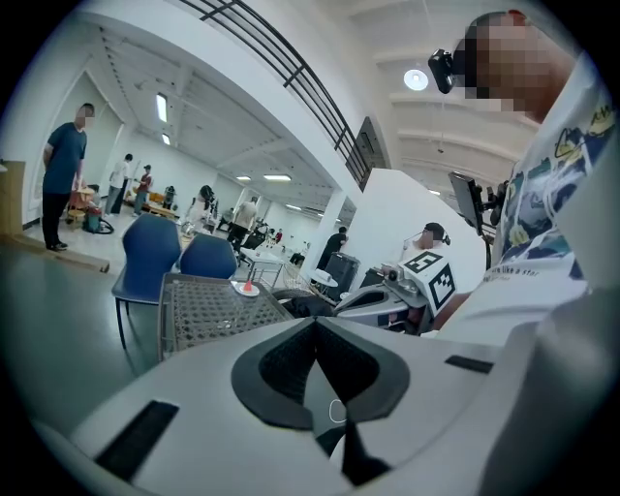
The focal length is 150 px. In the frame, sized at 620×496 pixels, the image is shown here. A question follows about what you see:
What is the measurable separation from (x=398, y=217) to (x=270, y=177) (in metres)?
3.50

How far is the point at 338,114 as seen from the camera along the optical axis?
89.62 inches

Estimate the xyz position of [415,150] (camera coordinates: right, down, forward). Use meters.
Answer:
(4.173, -3.869, 4.511)

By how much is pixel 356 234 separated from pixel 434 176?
5.61m

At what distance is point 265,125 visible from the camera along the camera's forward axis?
6.645ft

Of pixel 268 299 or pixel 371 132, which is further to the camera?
pixel 371 132

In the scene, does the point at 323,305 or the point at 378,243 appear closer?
the point at 323,305

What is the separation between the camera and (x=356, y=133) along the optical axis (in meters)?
3.04

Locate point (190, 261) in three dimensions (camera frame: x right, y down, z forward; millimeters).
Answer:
(-854, 102, 860)

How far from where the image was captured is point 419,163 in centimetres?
497.7

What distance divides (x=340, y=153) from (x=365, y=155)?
12.929 ft

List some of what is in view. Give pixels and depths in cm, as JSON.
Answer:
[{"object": "slice", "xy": [249, 286], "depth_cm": 82.5}]

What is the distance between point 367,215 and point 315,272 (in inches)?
94.66

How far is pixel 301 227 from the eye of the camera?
5.88m

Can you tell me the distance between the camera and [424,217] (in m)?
2.84

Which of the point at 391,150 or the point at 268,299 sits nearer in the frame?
the point at 268,299

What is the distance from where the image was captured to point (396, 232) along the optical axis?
3.13 metres

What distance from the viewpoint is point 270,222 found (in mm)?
6018
